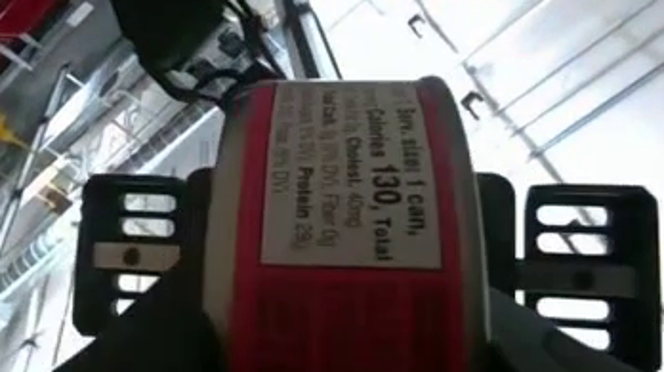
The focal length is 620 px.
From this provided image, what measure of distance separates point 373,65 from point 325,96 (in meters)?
4.13

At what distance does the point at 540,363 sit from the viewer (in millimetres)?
69

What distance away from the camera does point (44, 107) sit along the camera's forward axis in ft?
14.13

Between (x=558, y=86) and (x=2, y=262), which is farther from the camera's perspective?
(x=2, y=262)

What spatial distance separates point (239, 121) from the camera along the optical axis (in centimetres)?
9.4

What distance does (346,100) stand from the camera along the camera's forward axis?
0.10 meters

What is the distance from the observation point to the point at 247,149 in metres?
0.09

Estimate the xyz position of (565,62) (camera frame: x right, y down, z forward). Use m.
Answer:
(1.264, -0.684, 3.509)

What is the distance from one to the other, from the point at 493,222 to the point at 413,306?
0.353 feet

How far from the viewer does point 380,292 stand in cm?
7.8

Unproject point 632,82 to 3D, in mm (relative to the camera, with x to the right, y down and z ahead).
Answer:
(1490, -522, 3250)

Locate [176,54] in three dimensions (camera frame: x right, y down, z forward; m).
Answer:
(-0.124, -0.105, 0.476)

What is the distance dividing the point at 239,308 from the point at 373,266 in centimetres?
1.8

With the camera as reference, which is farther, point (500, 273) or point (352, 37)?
point (352, 37)

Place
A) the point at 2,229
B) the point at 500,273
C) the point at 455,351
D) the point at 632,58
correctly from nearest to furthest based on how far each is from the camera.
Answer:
the point at 455,351 < the point at 500,273 < the point at 632,58 < the point at 2,229

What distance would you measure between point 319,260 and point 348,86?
0.03m

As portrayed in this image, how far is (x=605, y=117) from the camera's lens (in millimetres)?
3245

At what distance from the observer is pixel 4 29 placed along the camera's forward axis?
12.395 feet

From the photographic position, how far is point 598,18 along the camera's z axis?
3.49m

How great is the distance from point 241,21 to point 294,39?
2.83 m

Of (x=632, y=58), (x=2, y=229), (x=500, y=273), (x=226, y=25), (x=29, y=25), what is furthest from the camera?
(x=2, y=229)
